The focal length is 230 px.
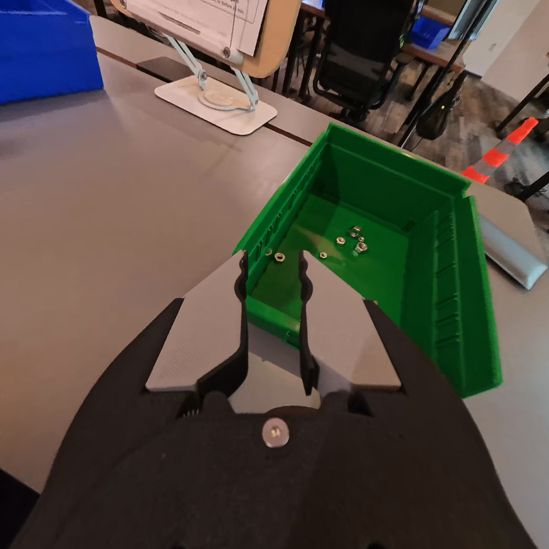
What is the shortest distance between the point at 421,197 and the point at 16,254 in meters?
0.516

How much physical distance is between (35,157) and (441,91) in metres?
4.451

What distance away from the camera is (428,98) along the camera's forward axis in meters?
1.362

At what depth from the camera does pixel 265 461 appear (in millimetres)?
45

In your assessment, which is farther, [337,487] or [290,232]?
[290,232]

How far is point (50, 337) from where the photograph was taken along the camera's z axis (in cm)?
21.0

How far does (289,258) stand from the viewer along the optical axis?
0.310 m

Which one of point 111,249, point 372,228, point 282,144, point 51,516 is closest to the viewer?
point 51,516

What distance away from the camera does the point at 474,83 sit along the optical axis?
14.635ft

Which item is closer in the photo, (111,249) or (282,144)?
(111,249)

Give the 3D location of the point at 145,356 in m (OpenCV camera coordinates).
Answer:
(-0.039, 0.025, 0.070)

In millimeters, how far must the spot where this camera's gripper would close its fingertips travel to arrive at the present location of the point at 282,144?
402

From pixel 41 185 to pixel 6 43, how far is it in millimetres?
230

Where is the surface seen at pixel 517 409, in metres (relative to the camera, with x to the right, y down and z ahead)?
(0.275, 0.153, 0.261)

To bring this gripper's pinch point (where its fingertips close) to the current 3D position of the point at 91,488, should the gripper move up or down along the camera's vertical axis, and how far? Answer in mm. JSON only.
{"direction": "down", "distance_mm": 56}

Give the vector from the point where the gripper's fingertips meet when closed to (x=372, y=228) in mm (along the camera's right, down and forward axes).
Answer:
(160, -61, 225)

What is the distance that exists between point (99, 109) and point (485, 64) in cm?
696.4

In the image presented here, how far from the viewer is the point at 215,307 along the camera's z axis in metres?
0.089

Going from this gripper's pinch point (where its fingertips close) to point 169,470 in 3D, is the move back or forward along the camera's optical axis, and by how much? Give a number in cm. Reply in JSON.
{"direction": "back", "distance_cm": 10.9}

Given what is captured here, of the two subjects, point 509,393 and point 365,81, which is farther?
point 365,81

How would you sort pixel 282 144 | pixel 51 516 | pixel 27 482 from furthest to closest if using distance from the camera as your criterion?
pixel 282 144 > pixel 27 482 > pixel 51 516

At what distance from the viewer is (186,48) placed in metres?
0.449

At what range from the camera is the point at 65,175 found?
12.40 inches

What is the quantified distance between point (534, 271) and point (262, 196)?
480mm

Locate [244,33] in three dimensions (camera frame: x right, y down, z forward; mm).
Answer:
(-41, -335, 320)

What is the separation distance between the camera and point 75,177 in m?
0.317
